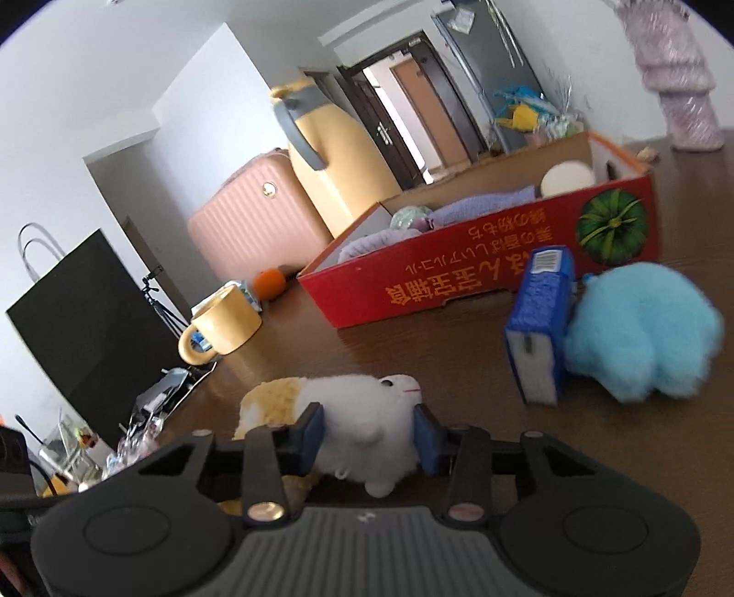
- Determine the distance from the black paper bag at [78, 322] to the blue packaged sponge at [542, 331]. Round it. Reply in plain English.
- My estimate is 66 centimetres.
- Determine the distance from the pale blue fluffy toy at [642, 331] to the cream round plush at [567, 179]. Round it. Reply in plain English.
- My estimate is 22 centimetres.
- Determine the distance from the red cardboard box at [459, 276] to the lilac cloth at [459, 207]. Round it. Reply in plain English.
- My estimate is 15 centimetres.
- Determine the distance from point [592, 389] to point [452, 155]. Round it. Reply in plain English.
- My estimate is 506 centimetres.
